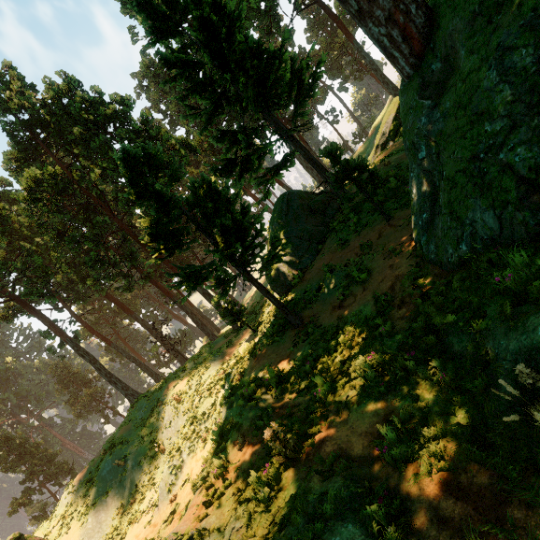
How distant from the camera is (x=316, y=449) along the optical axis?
221 inches

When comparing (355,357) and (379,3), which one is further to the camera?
(379,3)

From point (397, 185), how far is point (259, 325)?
460 inches

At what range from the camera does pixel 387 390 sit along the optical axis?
5.56m

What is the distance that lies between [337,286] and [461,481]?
25.5ft

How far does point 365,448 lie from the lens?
4.93 m

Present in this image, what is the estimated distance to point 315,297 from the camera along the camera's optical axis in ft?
38.9

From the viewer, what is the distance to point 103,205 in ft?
84.5

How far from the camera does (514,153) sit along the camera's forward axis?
4897 millimetres

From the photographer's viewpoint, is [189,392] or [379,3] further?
[189,392]

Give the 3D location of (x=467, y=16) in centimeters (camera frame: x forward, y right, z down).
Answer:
(696, 451, -578)

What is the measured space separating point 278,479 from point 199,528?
2.13 meters

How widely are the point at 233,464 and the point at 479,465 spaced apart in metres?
5.55

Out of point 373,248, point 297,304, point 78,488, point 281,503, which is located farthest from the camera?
point 78,488

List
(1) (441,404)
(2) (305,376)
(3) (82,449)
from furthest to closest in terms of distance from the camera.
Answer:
(3) (82,449)
(2) (305,376)
(1) (441,404)

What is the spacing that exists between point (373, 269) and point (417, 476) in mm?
6791

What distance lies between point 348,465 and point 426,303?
356 centimetres

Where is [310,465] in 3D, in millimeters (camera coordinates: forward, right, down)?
(5379, 743, 3572)

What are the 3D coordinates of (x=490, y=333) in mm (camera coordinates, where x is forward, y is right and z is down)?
(4164, 3067, 897)

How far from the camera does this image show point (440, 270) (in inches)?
278

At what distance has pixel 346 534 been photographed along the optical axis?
11.6 ft

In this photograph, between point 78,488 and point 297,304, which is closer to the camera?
point 297,304

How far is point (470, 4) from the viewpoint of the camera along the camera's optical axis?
6.87 meters
